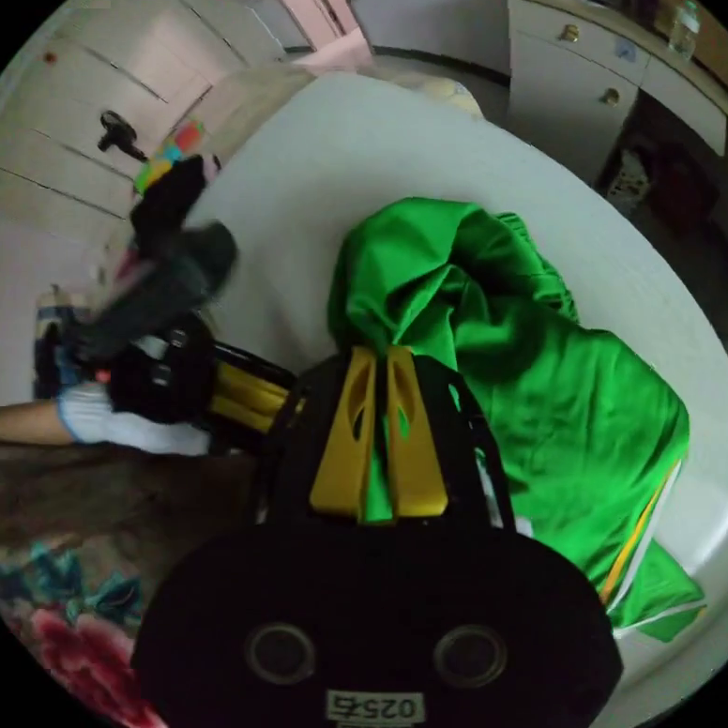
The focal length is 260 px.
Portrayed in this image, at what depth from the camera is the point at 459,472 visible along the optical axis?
0.066 m

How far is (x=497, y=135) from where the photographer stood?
0.626 feet

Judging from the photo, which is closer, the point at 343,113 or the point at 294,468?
the point at 294,468

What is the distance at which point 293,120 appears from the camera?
0.306 m

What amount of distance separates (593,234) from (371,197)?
8.71 inches

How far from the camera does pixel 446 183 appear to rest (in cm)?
21.2

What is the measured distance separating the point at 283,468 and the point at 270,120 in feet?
1.793

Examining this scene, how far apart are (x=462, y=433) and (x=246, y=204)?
0.405 meters

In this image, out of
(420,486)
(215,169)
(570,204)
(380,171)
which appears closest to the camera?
(420,486)

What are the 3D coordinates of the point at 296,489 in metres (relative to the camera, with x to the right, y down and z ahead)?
(-0.018, 0.033, 0.065)

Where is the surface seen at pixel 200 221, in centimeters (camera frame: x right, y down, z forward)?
(-28.8, -23.8, 36.8)

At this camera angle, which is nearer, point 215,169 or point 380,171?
point 380,171

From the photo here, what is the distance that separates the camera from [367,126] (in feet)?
0.825

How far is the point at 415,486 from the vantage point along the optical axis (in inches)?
2.52

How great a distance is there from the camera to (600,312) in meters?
0.157

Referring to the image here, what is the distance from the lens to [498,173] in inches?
7.54

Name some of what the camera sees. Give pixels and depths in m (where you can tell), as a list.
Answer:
- white table [381, 160]: 0.240 m
- green shorts [531, 376]

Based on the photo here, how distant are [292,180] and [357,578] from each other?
38.4 cm
